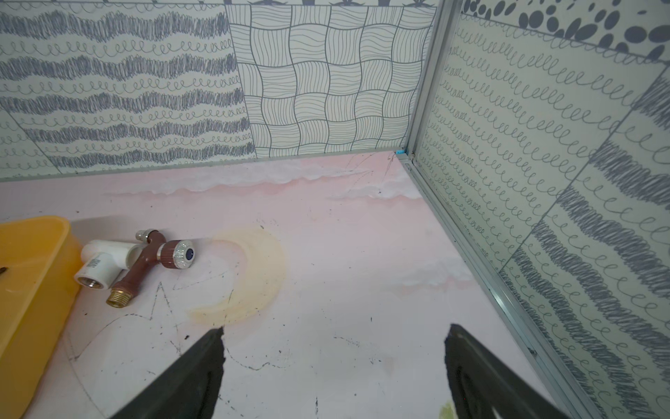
The spot at column 201, row 324 has a depth from the camera of 28.9 centimeters.
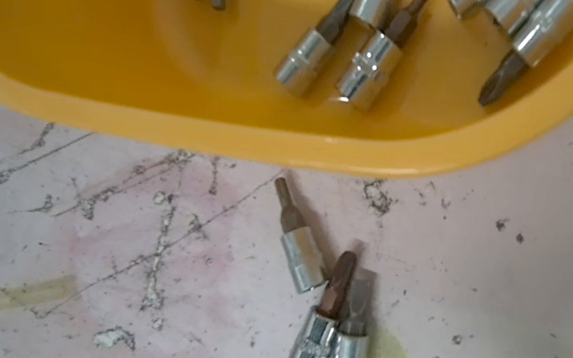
The spot at column 447, row 346 has a depth from the camera of 13.7 centimeters.
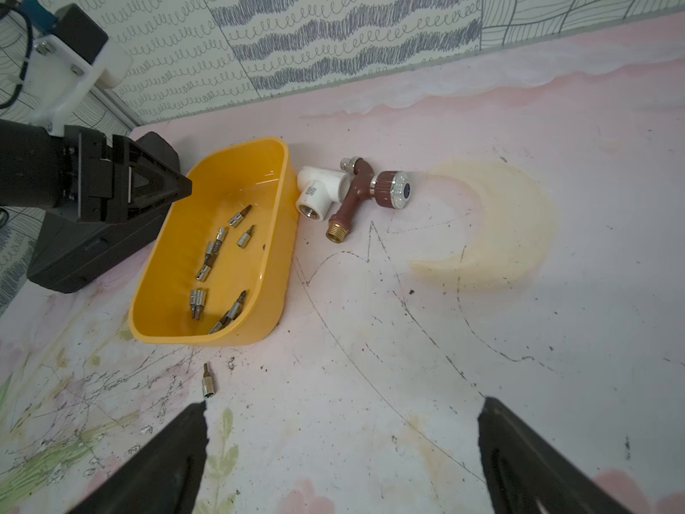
The spot at column 610, row 150 has a depth from the camera of 27.7 centimeters.
